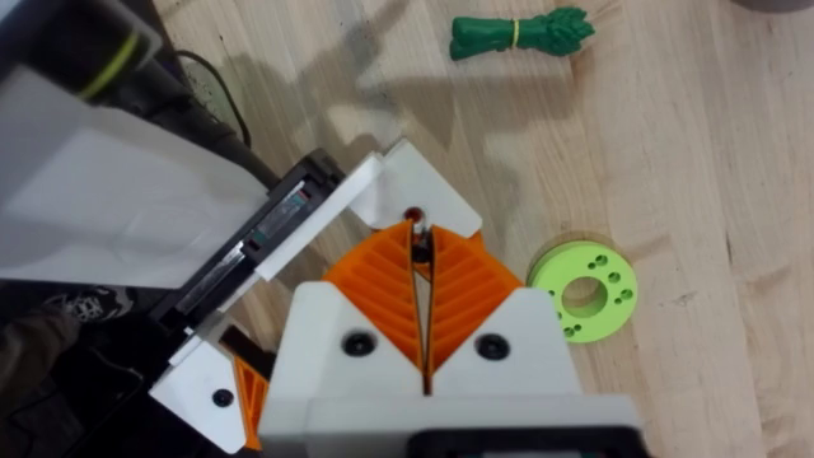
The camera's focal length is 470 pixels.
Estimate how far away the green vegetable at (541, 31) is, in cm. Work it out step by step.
Actual size ≈ 9.9 cm
Opposite edges: (452, 35), (595, 30)
Size in pixels = √((595 − 452)² + (35 − 30)²) = 143 px
Depth = focal length × actual size / size in pixels = 470 × 9.9 / 143 = 32.5 cm
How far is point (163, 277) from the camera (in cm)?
18.0
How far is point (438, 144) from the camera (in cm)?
37.6
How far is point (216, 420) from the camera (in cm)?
22.9
